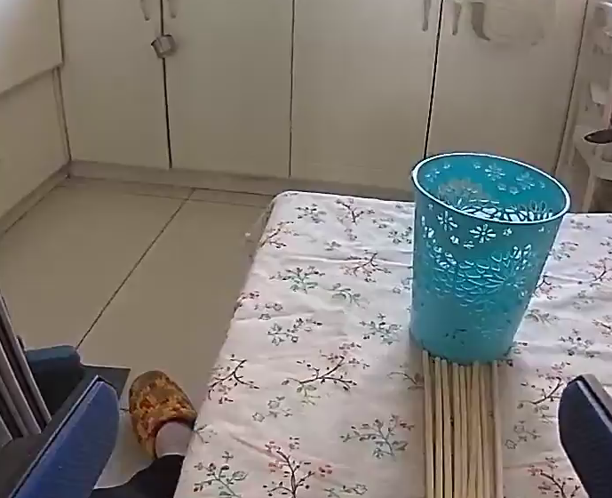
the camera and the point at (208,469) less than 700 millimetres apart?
yes
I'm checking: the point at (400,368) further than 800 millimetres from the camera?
no
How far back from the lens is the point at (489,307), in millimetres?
428
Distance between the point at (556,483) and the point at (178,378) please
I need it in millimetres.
804
